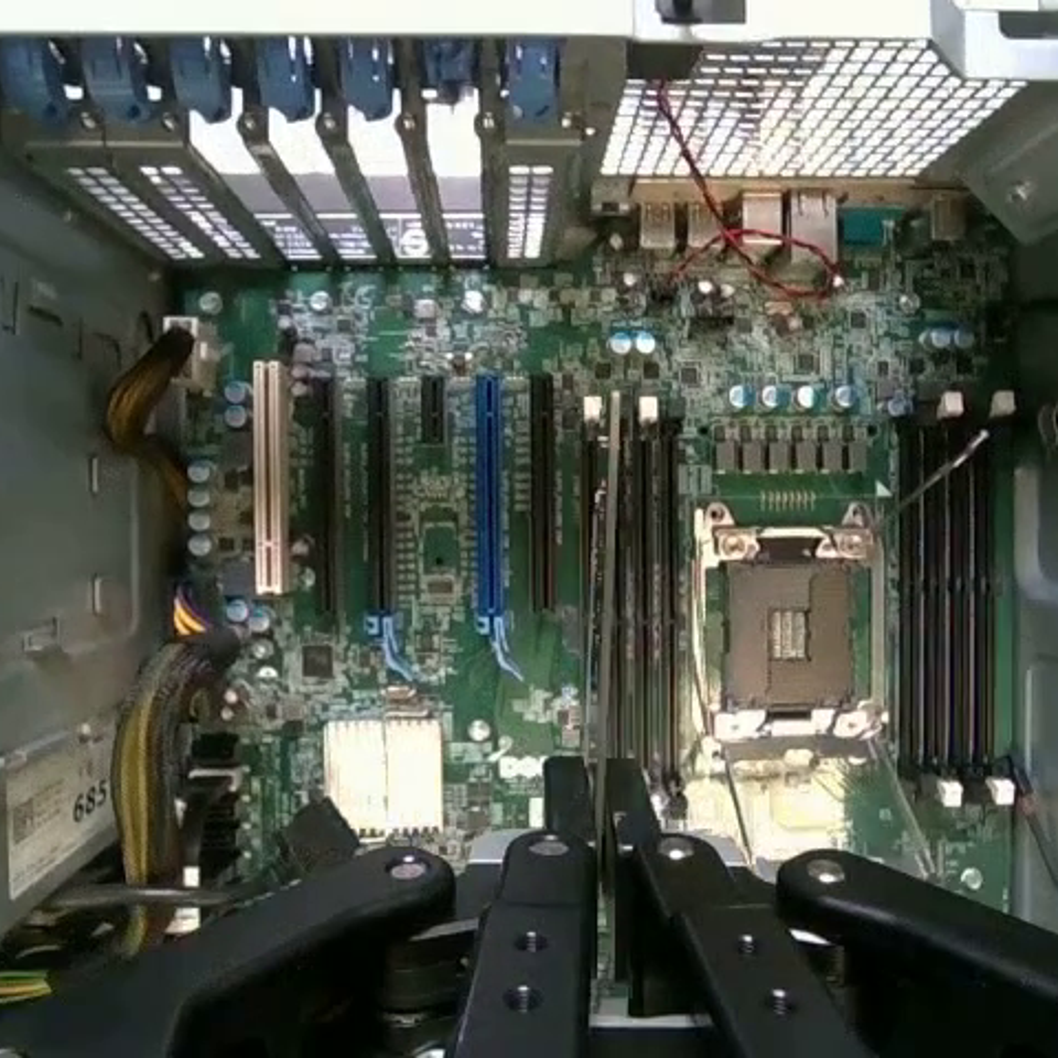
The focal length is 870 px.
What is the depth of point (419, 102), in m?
0.222
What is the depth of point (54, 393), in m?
0.249
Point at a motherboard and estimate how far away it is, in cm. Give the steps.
Position in the image: (514, 519)
Edge pixels: (185, 568), (1007, 555)
Apparent size = √((1007 − 185)² + (568 − 555)²) = 822 px
Real size ≈ 32.2 cm
Depth = focal length × real size / apparent size = 870 × 32.2 / 822 = 34.1 cm
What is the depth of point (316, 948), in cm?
8.9
